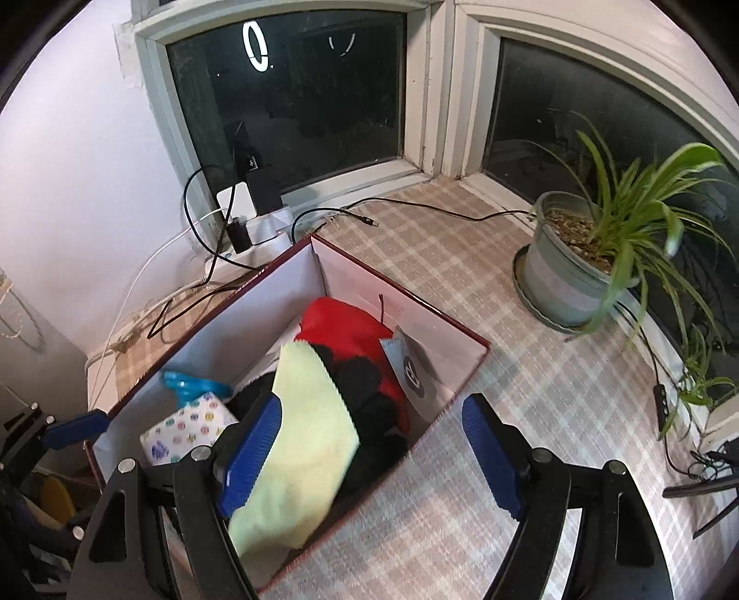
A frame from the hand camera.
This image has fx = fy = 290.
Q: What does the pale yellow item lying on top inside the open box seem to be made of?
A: Soft fabric
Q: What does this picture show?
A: Robot gripper fingers reach toward an open box of assorted items, including a pale yellow cloth and something red and black, on a checked surface by dark windows, with cables and a potted plant nearby.
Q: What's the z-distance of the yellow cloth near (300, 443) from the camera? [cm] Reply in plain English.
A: From the viewpoint of this photo, the yellow cloth near (300, 443) is 16.2 cm away.
